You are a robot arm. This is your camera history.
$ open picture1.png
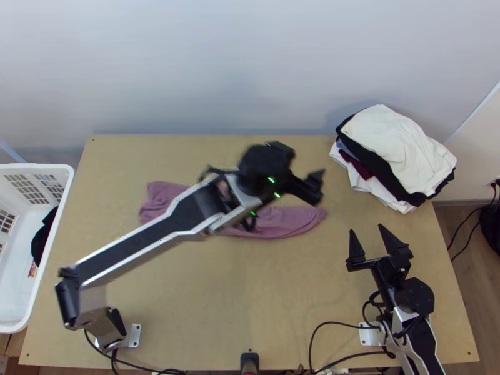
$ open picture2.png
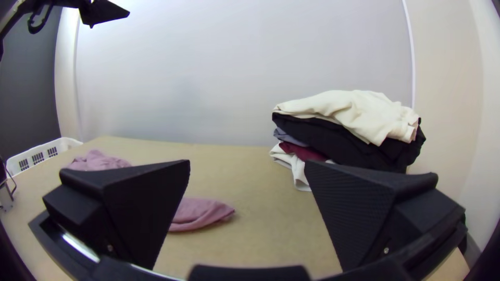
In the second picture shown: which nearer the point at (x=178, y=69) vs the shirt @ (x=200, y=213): shirt @ (x=200, y=213)
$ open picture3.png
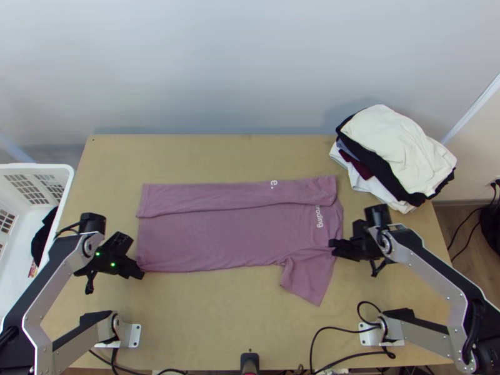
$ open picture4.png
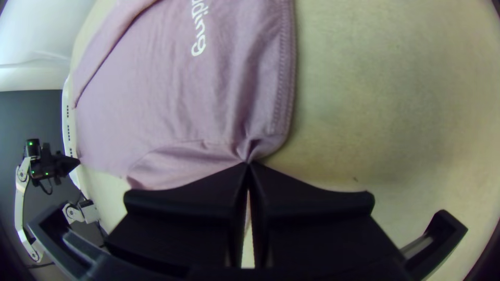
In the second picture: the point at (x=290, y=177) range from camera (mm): 375
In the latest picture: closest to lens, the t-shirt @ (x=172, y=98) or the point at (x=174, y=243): point at (x=174, y=243)
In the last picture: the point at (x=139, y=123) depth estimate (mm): 159
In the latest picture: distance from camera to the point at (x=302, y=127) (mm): 100
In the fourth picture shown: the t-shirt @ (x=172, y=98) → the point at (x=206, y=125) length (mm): 41
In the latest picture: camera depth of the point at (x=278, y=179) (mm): 66
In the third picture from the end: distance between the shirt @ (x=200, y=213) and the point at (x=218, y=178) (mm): 139
